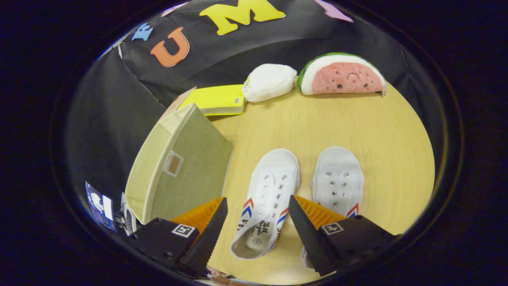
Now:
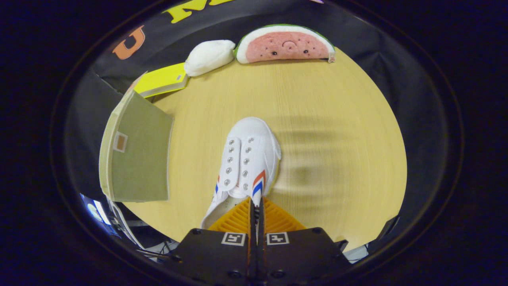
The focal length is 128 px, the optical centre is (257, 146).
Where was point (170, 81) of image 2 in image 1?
[227, 103]
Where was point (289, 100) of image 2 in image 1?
[359, 137]
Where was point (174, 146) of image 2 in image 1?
[234, 176]
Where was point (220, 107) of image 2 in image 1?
[292, 140]
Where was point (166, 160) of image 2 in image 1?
[222, 189]
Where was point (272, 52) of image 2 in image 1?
[338, 85]
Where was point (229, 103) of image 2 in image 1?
[302, 137]
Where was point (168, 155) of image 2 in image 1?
[224, 184]
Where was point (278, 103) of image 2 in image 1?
[350, 140]
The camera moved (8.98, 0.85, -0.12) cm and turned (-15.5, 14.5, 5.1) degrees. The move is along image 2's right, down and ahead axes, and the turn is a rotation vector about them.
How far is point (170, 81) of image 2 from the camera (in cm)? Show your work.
Same point in image 1: (227, 103)
Lens distortion: too large to triangulate
Estimated depth ≈ 30.6 cm
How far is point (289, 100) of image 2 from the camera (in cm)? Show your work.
Same point in image 1: (359, 137)
Lens distortion: too large to triangulate
Estimated depth ≈ 24.4 cm
